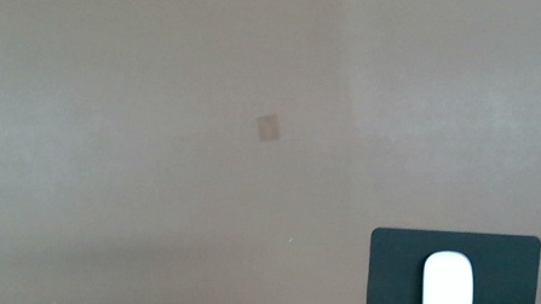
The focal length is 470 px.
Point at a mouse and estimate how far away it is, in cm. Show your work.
Position in the image: (448, 298)
Edges: (421, 297), (472, 297)
Size in the image = 472 - 421 = 51 px
True size ~ 6.0 cm
Depth = focal length * true size / size in the image = 470 * 6.0 / 51 = 55.3 cm
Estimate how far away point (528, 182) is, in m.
0.561
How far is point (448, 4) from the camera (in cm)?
54.2
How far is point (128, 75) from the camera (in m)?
0.559
